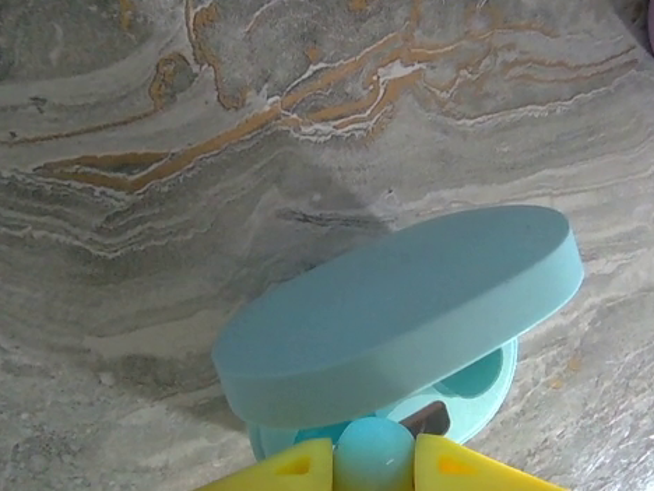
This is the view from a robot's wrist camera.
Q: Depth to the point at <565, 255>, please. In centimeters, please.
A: Somewhere near 7 centimeters.
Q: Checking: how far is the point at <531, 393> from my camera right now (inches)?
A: Approximately 6 inches.
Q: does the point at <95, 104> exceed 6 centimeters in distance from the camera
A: yes
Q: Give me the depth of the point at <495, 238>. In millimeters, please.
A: 82 millimeters, roughly.
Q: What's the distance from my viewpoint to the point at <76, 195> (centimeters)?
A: It's about 10 centimeters away.
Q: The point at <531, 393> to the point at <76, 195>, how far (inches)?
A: About 5 inches.
